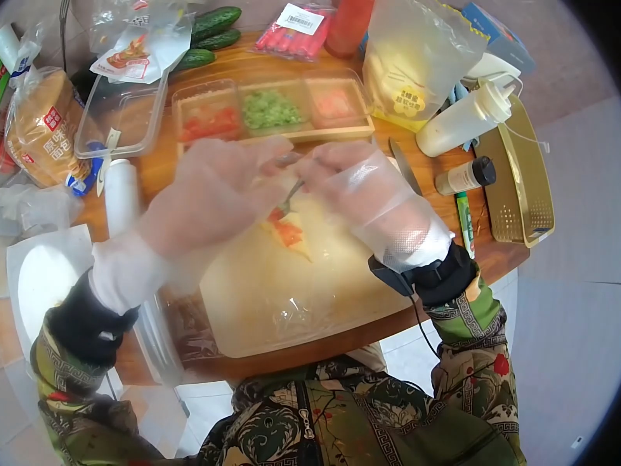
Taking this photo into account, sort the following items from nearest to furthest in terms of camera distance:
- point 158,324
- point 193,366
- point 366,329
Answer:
1. point 158,324
2. point 193,366
3. point 366,329

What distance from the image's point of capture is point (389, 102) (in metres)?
0.319

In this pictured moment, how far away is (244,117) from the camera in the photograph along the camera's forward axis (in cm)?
29.8

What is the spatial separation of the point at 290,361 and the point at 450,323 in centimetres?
22.7

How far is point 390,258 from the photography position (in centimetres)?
21.0

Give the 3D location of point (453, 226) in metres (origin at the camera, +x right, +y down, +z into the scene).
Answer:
(0.269, -0.015, 0.389)

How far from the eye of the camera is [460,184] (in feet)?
1.052

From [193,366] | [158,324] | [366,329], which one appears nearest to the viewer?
[158,324]

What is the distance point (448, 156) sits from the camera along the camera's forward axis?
38.7cm

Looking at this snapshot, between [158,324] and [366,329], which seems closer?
[158,324]

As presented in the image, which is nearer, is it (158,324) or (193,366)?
(158,324)

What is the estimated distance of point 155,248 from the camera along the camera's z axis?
0.136 meters

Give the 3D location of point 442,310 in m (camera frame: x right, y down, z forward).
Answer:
(0.149, 0.083, 0.227)

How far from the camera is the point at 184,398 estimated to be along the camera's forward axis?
86.8cm

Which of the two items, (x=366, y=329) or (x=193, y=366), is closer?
(x=193, y=366)

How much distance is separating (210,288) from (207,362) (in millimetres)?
116

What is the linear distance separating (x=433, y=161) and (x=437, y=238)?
0.252 m

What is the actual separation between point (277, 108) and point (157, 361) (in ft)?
1.253

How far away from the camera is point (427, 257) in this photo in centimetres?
20.4

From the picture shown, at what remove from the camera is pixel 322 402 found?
0.732 ft

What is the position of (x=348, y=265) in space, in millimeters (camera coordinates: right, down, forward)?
(54, 46, 332)

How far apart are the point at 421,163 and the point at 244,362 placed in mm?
431

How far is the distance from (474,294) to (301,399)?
0.227m
